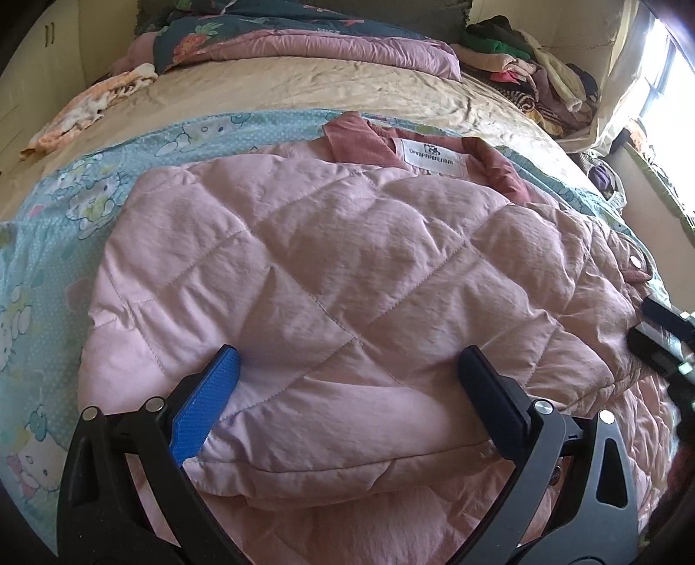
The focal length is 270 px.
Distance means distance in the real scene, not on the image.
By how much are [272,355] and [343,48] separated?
3.246 feet

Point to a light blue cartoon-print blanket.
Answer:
(57, 244)

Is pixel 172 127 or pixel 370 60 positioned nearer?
pixel 172 127

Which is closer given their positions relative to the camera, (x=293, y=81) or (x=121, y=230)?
(x=121, y=230)

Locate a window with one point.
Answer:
[669, 83]

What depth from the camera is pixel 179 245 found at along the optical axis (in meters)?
0.104

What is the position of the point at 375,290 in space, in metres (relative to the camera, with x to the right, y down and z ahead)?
(0.011, 0.006, 0.110)

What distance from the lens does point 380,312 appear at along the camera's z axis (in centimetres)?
10.7

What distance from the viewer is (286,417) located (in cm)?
8.5

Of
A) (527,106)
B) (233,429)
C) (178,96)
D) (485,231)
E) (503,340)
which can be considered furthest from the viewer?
(527,106)

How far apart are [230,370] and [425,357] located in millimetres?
75

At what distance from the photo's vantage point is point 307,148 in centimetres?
21.1

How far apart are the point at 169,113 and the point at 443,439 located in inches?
21.77

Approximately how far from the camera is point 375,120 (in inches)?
13.45

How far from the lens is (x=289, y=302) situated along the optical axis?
10.5cm

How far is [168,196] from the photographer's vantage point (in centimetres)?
11.5

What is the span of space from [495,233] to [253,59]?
93.8cm

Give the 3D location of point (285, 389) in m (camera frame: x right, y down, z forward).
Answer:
(-0.024, 0.043, 0.094)

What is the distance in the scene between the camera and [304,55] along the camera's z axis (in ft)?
2.168
